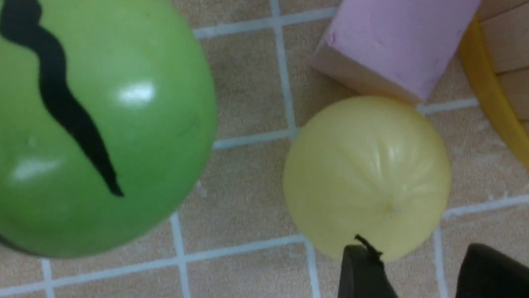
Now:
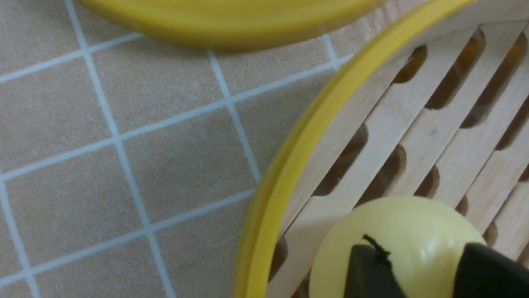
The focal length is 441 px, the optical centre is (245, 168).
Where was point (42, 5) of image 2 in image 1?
out of view
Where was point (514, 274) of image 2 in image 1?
on the gripper
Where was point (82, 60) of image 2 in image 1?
out of view
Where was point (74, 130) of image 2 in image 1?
out of view
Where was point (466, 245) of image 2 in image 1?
on the gripper
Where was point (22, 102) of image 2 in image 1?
out of view
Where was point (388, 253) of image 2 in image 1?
on the gripper
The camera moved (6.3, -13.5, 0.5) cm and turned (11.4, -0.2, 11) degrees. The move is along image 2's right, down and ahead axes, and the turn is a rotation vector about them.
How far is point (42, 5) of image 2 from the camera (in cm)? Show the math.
Same point in image 1: out of view, so can't triangulate
Depth ≈ 18.0 cm
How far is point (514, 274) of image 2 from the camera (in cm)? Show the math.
Same point in image 1: it moves with the camera, so can't triangulate
Depth ≈ 9.9 cm
